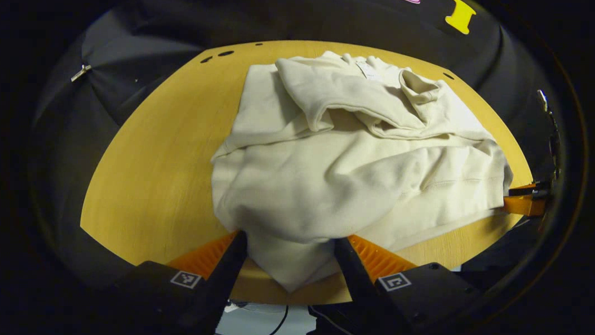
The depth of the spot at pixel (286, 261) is 0.124 m.
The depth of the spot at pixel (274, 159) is 0.185 m.
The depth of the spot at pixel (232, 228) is 0.143 m.
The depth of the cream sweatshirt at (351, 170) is 0.173 m.
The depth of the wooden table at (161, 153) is 0.198 m.
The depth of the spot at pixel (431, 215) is 0.133 m.
